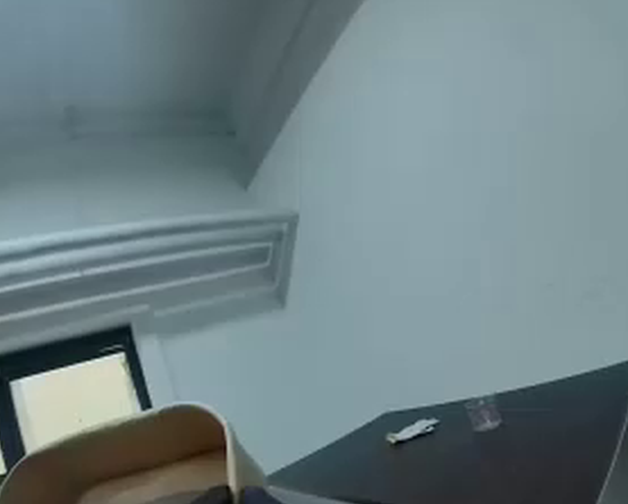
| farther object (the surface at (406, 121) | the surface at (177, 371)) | the surface at (177, 371) |
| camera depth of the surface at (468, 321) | 1.6 metres |
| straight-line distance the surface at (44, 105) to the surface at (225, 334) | 2.4 metres |
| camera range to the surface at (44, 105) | 2.2 metres |
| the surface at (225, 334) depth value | 2.4 metres |
